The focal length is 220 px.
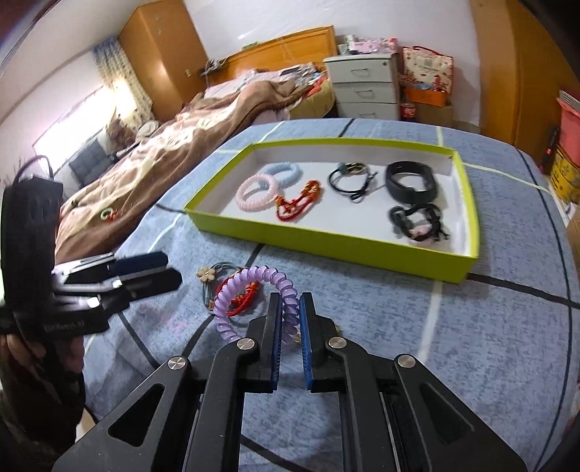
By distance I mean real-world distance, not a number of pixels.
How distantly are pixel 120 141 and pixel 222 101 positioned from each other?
1.565 metres

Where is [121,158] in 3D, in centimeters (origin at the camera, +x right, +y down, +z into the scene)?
(-172.6, -88.7, 170.5)

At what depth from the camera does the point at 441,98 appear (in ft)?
3.080

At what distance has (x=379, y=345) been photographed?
4.82 inches

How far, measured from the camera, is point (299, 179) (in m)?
0.259

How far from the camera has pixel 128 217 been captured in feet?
1.653

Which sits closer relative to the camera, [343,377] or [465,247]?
[343,377]

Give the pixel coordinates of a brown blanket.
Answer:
(188, 145)

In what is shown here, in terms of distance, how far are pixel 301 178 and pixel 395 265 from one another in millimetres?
160

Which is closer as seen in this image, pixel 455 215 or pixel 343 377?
pixel 343 377

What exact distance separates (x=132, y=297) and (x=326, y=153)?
10.16 inches

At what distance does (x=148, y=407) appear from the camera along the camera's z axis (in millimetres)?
44

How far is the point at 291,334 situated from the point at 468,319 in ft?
0.396

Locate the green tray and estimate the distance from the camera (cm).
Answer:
(326,247), 16.4 cm

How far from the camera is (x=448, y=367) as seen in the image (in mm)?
96

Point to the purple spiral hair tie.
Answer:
(250, 301)

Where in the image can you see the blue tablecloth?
(471, 345)

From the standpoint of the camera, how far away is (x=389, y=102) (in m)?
1.003

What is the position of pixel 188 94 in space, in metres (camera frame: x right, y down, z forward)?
(-1.022, -1.519, 1.737)

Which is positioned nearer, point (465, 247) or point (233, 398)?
point (233, 398)

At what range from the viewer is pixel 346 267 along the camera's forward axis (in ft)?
0.547
